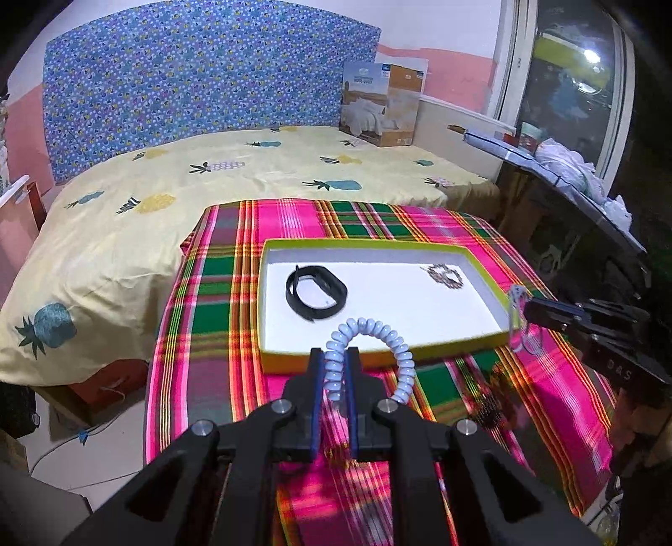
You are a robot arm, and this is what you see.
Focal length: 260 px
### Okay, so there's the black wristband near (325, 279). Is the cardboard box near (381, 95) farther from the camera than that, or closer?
farther

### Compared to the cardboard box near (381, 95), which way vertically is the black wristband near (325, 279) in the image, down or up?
down

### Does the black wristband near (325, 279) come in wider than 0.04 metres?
yep

